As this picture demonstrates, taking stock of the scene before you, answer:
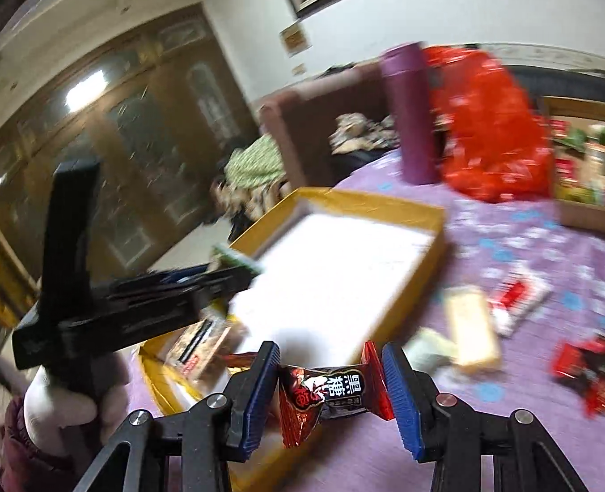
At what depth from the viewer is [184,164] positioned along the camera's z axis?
280.6 centimetres

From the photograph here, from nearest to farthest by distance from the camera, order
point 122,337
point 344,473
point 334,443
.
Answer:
point 122,337
point 344,473
point 334,443

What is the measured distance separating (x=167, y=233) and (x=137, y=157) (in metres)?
0.940

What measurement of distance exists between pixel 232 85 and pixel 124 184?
5.488 feet

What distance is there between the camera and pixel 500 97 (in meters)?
0.241

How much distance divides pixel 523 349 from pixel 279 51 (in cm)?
290.2

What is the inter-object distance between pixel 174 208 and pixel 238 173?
1301 mm

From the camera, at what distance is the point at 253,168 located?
1895 mm

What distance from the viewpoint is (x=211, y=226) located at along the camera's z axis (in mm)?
2837

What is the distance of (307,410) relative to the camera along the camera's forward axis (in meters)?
0.091

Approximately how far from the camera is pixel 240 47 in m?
2.534

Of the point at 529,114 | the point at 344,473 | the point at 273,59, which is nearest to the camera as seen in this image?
the point at 344,473

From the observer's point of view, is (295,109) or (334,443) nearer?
(334,443)

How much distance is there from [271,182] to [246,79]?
6.552 ft

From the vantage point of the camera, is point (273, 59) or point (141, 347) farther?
point (273, 59)

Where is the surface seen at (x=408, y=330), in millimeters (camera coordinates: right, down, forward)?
(90, 71, 213)

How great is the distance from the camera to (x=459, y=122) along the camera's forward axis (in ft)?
1.027

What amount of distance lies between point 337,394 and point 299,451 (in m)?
0.108

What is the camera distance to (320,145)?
1377 millimetres

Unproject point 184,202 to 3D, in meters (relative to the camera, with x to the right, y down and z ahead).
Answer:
(-1.351, -0.517, 2.924)

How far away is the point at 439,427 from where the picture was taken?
0.058 metres

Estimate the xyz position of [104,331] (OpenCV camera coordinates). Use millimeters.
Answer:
(-100, 38, 105)

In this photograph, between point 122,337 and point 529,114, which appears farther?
point 529,114
